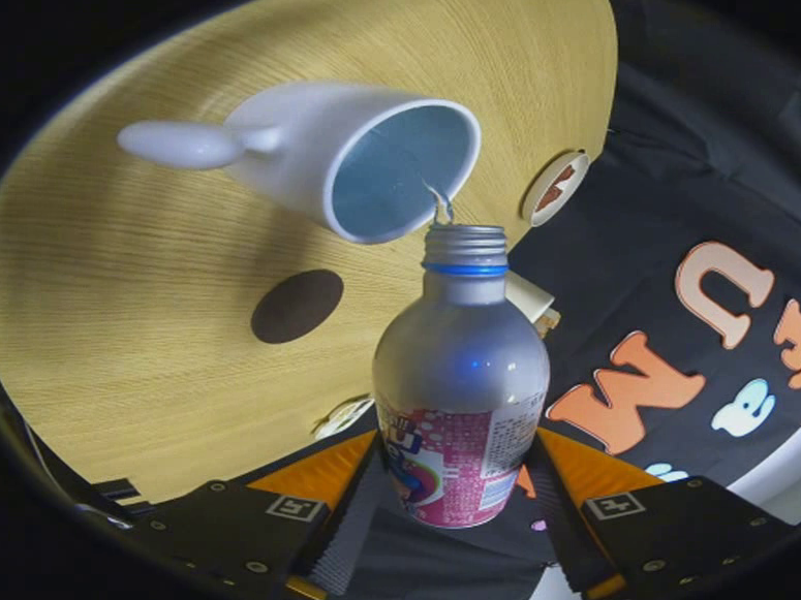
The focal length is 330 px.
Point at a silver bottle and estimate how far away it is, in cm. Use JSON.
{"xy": [460, 383], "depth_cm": 10.0}
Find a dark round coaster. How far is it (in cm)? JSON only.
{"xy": [298, 306], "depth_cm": 28.5}
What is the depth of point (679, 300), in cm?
71.2
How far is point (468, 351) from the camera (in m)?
0.10
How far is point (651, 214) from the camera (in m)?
0.73
